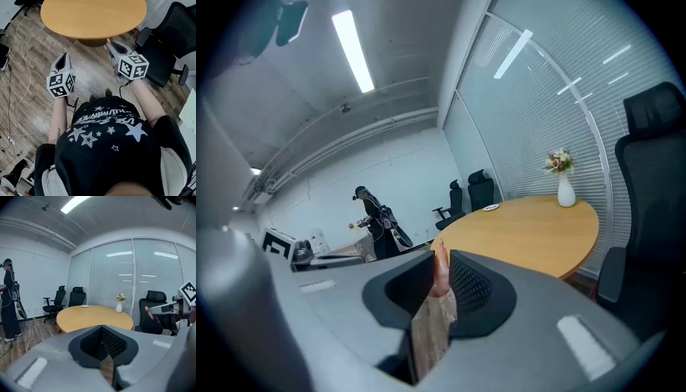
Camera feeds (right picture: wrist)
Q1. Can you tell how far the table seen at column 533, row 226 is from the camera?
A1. 0.47 m

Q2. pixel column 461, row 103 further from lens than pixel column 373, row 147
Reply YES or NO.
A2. NO

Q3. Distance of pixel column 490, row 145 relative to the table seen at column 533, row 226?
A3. 1.09 m

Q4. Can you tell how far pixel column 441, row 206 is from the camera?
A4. 2.53 m

